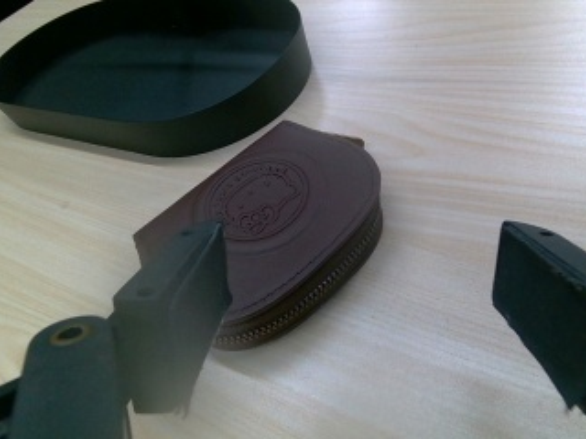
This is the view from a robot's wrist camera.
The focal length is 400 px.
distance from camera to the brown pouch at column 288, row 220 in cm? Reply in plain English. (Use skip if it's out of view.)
About 16.6 cm.

